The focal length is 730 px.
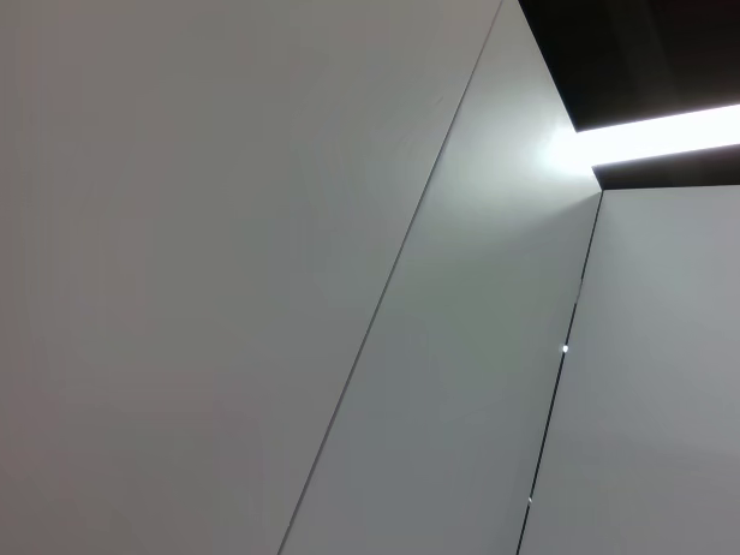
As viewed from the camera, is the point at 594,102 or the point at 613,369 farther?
the point at 594,102

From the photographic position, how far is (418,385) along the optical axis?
2.541 ft

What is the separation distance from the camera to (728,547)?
2.825 feet

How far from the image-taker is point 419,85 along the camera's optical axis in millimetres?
784

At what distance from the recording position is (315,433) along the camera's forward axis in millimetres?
634

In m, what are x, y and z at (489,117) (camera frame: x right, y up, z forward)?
(0.149, 0.201, 0.921)

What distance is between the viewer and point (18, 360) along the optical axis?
1.378 feet

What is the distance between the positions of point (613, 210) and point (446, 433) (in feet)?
2.061

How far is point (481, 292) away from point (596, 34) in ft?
7.318

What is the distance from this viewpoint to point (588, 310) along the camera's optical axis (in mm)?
1174

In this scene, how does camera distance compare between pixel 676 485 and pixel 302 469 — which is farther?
pixel 676 485

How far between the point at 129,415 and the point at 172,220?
13.5 cm

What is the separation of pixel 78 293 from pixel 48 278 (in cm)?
2.2

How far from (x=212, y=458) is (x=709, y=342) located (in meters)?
0.761

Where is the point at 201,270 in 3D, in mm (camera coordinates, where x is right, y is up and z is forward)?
(-123, 5, 530)

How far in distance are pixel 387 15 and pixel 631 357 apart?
0.628 m

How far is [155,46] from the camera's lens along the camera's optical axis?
50.0 centimetres

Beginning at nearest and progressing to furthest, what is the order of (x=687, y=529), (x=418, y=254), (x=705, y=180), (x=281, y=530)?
(x=281, y=530), (x=418, y=254), (x=687, y=529), (x=705, y=180)

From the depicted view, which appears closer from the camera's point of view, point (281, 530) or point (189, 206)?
point (189, 206)

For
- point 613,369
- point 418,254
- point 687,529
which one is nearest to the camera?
point 418,254

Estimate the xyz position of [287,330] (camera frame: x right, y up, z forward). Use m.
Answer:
(-0.068, -0.045, 0.606)

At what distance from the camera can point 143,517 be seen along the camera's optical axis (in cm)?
48.8

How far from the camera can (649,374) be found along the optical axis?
3.434ft
